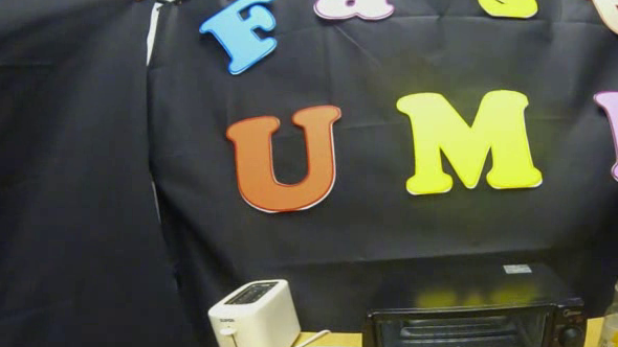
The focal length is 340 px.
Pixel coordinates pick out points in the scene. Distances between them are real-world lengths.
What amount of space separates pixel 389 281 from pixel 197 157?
0.605 m

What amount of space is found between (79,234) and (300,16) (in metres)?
0.854

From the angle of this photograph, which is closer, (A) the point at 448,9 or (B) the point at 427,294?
(B) the point at 427,294

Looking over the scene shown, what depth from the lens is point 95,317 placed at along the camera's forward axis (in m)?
0.613

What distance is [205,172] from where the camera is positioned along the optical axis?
33.68 inches

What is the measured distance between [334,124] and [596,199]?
0.688 metres

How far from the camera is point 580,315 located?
0.948 feet

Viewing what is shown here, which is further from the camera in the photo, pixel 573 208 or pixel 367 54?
pixel 367 54

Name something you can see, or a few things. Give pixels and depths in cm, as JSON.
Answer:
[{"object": "white toaster", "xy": [251, 323], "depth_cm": 54.4}]

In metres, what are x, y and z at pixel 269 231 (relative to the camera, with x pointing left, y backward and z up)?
(0.101, -0.831, -0.163)

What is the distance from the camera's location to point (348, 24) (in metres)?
0.859

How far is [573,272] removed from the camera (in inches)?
23.20

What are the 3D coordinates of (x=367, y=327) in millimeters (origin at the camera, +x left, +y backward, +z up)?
(-76, -404, -237)

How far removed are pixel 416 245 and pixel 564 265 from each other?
0.383 metres

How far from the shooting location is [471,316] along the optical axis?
35.1cm

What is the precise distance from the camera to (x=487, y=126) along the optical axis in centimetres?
71.5

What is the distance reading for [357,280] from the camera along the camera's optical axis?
29.53 inches

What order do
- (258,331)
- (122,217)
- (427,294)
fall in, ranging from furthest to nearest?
1. (122,217)
2. (258,331)
3. (427,294)
